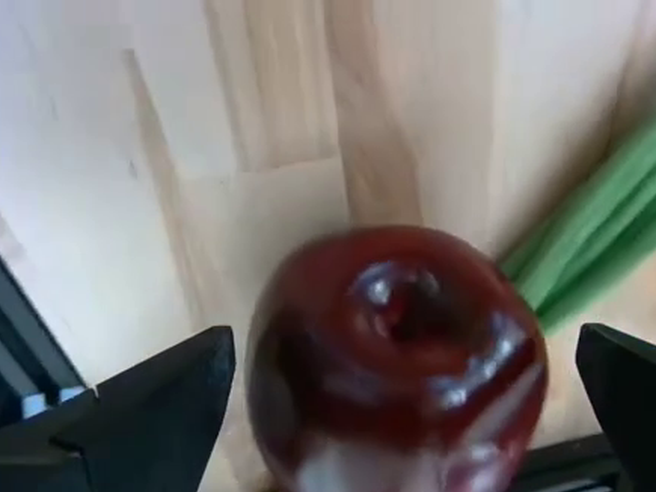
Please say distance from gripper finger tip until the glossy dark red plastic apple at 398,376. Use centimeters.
Roughly 1.5 cm.

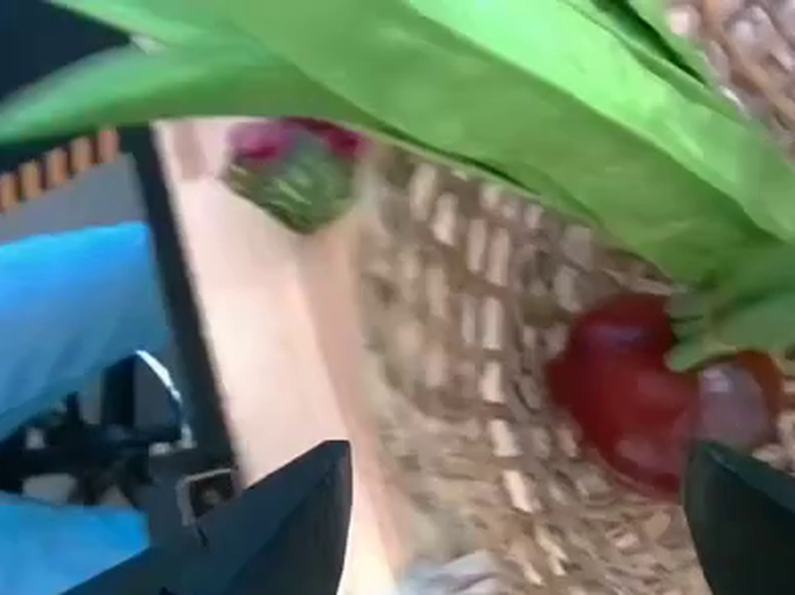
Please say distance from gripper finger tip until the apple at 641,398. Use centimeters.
Roughly 16.0 cm.

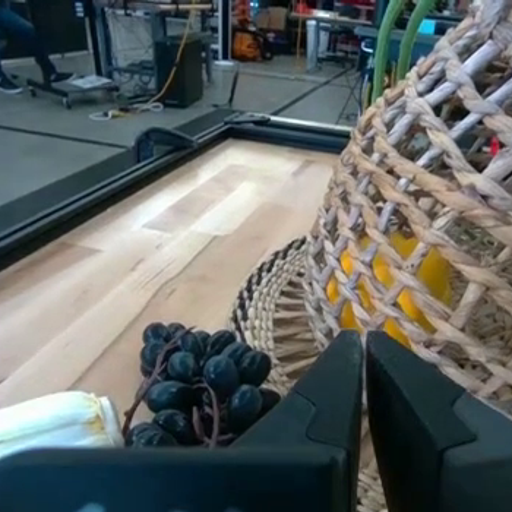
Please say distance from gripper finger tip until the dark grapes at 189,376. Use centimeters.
Roughly 9.5 cm.

